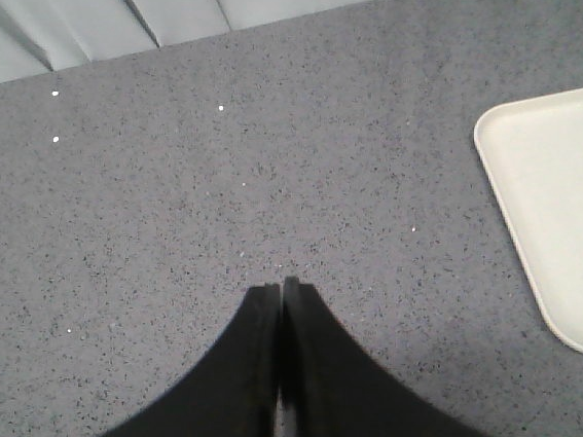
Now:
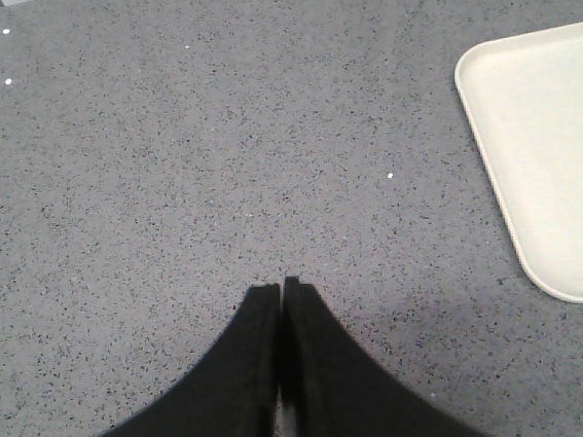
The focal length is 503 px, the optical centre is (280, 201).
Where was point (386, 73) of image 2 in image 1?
[407, 132]
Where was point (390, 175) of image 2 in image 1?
[413, 228]
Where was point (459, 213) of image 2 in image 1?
[481, 266]
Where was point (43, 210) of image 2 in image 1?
[85, 259]
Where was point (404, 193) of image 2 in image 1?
[428, 246]
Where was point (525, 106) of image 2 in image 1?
[543, 164]
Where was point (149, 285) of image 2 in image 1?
[183, 332]
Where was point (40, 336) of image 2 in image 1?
[79, 380]
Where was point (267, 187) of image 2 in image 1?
[296, 239]
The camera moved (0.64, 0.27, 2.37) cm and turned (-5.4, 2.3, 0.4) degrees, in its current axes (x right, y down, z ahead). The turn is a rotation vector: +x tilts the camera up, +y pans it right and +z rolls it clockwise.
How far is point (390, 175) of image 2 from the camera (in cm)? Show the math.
In image 1: (413, 228)
Lens distortion: small
With the camera's turn undone = (413, 228) rotated by (5.4, -2.3, -0.4) degrees = (392, 180)
Parallax in y = 180 - 175 = 5 px, too small to triangulate
Depth by eye ≈ 39.2 cm
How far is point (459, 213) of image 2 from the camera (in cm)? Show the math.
In image 1: (481, 266)
Lens distortion: small
With the camera's turn undone = (481, 266) rotated by (5.4, -2.3, -0.4) degrees = (457, 216)
Parallax in y = 216 - 213 = 3 px, too small to triangulate
Depth by eye ≈ 36.7 cm
